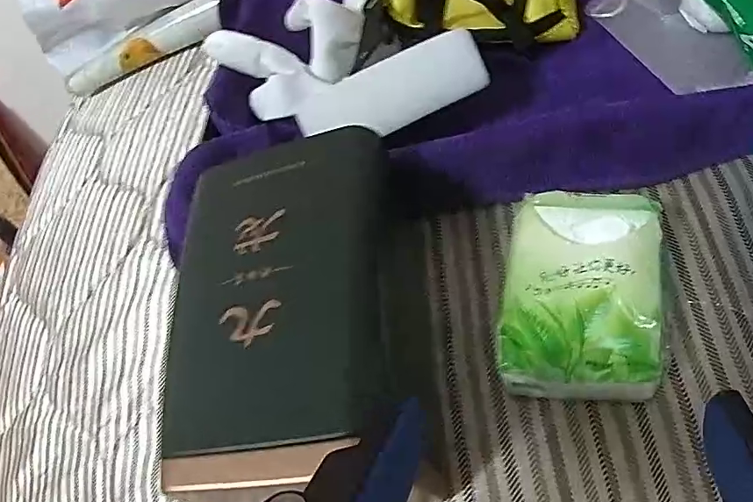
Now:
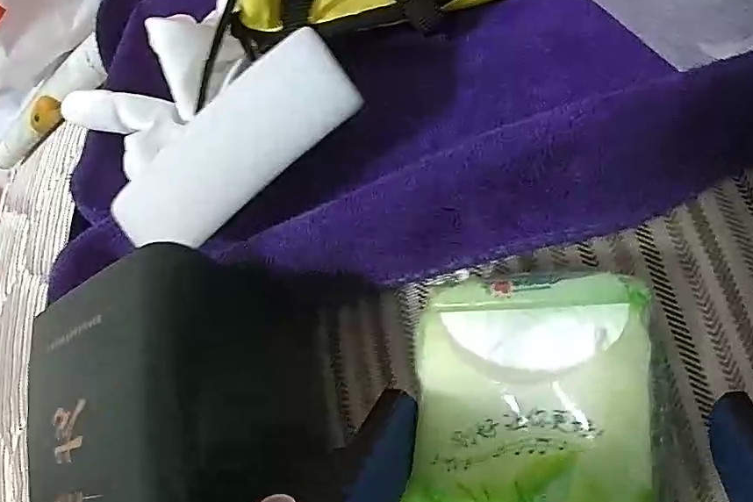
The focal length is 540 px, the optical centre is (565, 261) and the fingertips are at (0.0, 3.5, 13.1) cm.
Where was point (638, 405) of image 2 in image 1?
[654, 263]
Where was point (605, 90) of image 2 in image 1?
[643, 97]
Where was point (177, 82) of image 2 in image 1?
[320, 47]
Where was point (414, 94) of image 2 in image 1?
[508, 91]
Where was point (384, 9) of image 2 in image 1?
[494, 30]
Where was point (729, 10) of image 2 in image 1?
[718, 68]
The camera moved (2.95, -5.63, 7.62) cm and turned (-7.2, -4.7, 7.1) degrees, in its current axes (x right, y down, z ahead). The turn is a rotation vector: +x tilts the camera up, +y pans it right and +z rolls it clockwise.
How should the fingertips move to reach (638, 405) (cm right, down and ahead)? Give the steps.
Same point in image 1: (654, 263)
Lens distortion: small
Without the rotation = (654, 263) rotated by (7.2, 4.7, -7.1) degrees = (696, 180)
Disparity in y = 180 - 405 = -225 px
Pixels from centre = 180 - 261 = -81 px
Depth = (focal length × move down - pixels from centre × move ahead) / disparity = (540 × (-5.63) - (-81) × 7.62) / (-225) = (-3040.2 - (-617.22)) / (-225) = -2422.98 / (-225) = 10.8 cm
Right of the camera = (x - centre x) × depth / focal length = (638 - 565) × 10.8 / 540 = 1.5 cm
Down from the camera = (y - centre y) × depth / focal length = (405 - 261) × 10.8 / 540 = 2.9 cm
From the fingertips = (right, down, depth) - fingertips = (1.5, 2.9, 10.8) - (0.0, 3.5, 13.1) = (1.5, -0.6, -2.3) cm
If I closed now, would that point be between the fingertips? maybe
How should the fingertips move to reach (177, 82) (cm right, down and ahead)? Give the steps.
Same point in image 1: (320, 47)
Lens distortion: too large to triangulate
Depth by eye ≈ 16.1 cm
Right of the camera ≈ -15.0 cm
Down from the camera ≈ -6.9 cm
From the fingertips = (right, down, depth) - fingertips = (-15.0, -6.9, 16.1) - (0.0, 3.5, 13.1) = (-15.0, -10.4, 3.0) cm
If I closed now, would that point be between the fingertips? no
